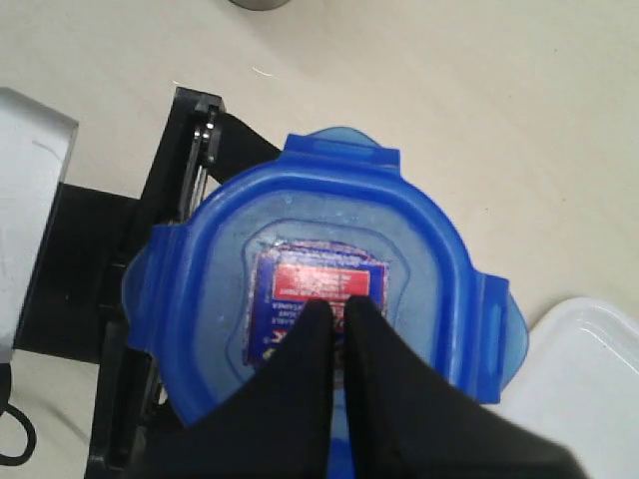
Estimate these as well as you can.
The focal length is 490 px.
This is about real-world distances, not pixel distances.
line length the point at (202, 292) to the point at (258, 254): 1.8 cm
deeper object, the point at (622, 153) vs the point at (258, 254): The point at (622, 153)
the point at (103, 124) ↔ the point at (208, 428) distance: 30.2 cm
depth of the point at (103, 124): 32.3 cm
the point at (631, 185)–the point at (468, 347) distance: 26.3 cm
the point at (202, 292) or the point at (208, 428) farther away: The point at (202, 292)
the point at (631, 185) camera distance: 32.7 cm
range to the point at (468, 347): 13.1 cm
